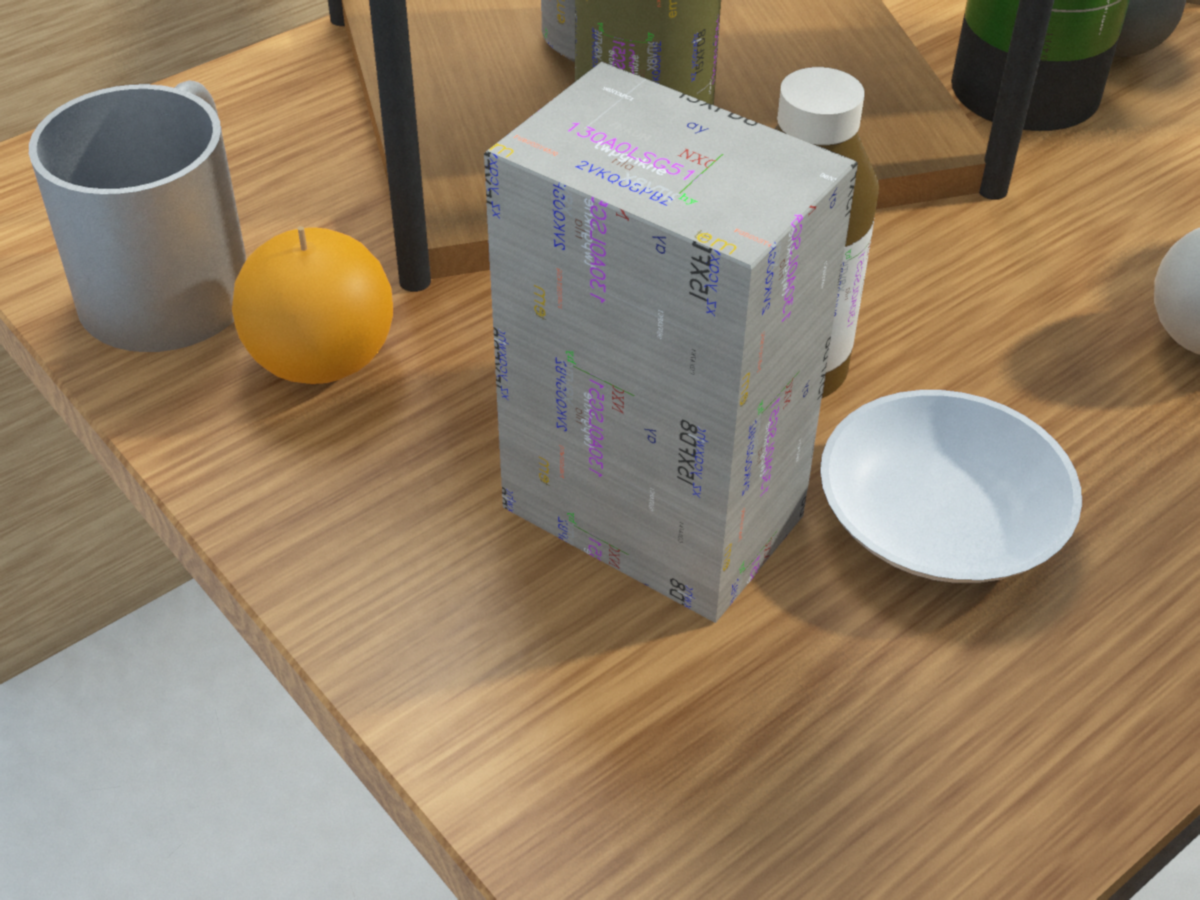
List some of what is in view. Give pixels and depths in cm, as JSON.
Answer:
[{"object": "mug", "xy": [147, 235], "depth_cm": 62.1}]

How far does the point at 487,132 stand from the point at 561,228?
0.911 ft

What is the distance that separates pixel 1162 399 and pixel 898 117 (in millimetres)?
198

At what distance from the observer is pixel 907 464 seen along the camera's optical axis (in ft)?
2.023

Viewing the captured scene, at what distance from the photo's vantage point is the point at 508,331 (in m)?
0.533

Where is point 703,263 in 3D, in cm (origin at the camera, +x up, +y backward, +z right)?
(5.4, -45.8, 3.0)

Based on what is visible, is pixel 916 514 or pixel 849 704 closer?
pixel 849 704

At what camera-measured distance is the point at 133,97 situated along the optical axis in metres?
0.657

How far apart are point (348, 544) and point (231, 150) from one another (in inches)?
10.42

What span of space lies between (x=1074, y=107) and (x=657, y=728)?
41.6cm

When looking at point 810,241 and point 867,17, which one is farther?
point 867,17

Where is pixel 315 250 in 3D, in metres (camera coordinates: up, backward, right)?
(0.078, -0.618, -0.112)

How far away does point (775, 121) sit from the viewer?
29.74 inches

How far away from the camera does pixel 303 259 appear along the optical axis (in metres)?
0.615

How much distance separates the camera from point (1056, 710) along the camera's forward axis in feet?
1.777

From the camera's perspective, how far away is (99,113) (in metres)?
0.656

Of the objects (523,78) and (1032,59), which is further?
(523,78)

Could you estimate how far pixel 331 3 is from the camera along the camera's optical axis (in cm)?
83.5
